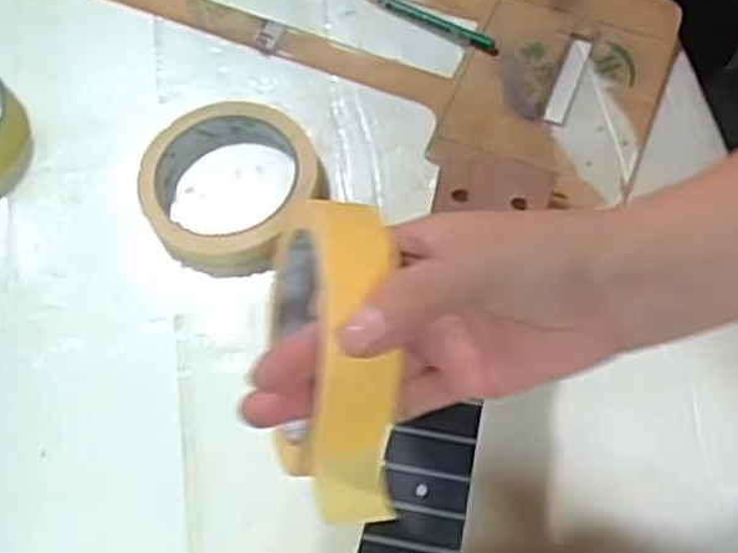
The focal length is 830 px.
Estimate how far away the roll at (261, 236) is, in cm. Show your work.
Endpoints: (137, 189), (328, 189)
Physical span ≈ 10.9 cm
Span in pixels = 328 - 137 = 191 px
Depth = focal length * physical span / span in pixels = 830 * 10.9 / 191 = 47.4 cm
